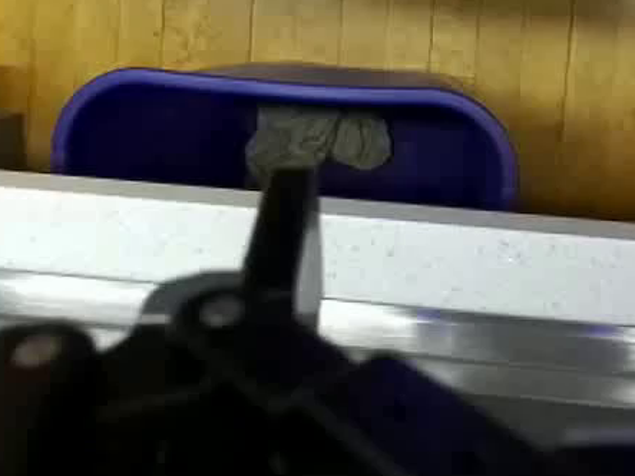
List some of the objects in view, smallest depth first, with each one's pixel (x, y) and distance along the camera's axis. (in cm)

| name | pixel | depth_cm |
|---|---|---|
| blue plastic bin | [149, 125] | 110.5 |
| gray cloth | [284, 135] | 132.1 |

